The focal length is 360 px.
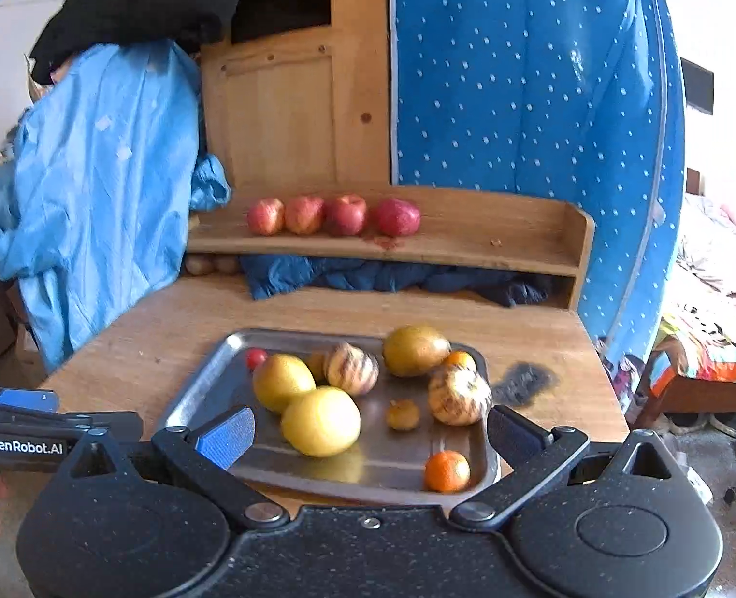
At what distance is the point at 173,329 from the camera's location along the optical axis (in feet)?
1.514

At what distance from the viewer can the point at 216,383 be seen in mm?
363

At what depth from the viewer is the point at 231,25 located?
482 millimetres

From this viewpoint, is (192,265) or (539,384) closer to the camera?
(539,384)

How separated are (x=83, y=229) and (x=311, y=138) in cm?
40.0

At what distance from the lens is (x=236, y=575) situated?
1.48 inches

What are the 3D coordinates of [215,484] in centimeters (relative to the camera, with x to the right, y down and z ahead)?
(-3.1, 3.7, 6.1)

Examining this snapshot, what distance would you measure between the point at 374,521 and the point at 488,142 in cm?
55.6

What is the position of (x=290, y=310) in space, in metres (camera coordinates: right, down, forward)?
(-0.108, 0.016, 0.500)

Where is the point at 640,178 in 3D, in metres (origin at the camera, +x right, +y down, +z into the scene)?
(0.407, -0.189, 0.408)

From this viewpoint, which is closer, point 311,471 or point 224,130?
point 311,471

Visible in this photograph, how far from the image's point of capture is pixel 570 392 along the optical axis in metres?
0.330

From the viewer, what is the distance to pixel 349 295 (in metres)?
0.531

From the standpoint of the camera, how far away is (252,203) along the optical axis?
2.048 feet

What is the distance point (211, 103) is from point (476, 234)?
0.539 metres

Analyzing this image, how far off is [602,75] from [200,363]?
67.8 centimetres

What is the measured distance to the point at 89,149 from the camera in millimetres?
395

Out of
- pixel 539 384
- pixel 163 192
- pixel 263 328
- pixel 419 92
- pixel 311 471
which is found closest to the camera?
pixel 311 471

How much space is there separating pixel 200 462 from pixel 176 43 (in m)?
0.773

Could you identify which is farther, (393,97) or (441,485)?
(393,97)

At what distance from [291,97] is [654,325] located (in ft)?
2.397

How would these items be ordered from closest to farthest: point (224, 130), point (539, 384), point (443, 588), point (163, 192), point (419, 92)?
1. point (443, 588)
2. point (539, 384)
3. point (419, 92)
4. point (163, 192)
5. point (224, 130)

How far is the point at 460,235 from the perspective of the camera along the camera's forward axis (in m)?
0.549
